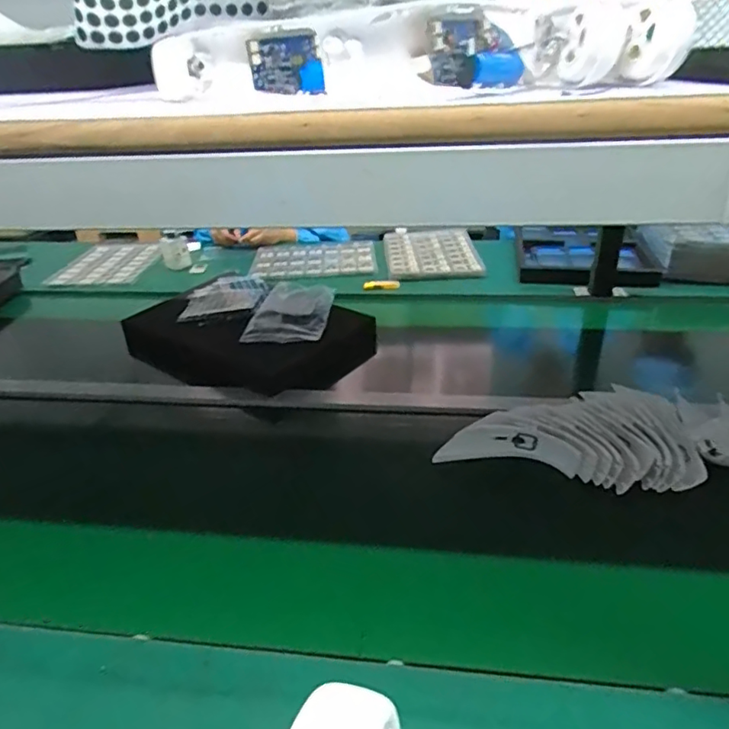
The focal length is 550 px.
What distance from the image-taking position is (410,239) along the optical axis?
5.303 ft

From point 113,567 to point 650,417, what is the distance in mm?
715

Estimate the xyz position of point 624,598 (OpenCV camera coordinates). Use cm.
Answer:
(25.4, 23.0, 54.1)

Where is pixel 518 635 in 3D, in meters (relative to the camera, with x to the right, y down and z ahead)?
(0.148, 0.260, 0.531)

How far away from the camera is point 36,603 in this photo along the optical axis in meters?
0.624

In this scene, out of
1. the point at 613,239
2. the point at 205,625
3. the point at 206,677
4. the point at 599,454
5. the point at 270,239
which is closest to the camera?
the point at 206,677

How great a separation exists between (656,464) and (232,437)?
621 millimetres

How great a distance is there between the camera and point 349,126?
0.926 ft

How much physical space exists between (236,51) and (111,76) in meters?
0.531

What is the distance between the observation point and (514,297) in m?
1.334

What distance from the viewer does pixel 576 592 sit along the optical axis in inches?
21.75

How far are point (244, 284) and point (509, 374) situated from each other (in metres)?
1.755

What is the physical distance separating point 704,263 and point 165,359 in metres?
1.228

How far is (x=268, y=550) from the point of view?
2.084ft

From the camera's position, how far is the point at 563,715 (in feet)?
1.481

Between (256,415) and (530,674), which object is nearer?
(530,674)

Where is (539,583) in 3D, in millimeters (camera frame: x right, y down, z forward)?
(178, 223, 563)

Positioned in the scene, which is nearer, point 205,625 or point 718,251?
point 205,625

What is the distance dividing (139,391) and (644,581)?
30.96 inches

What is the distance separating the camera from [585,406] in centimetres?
80.4

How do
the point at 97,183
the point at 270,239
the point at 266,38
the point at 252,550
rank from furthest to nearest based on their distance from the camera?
the point at 270,239
the point at 252,550
the point at 266,38
the point at 97,183

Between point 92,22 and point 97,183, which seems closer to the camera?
point 97,183

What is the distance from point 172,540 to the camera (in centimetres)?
66.6
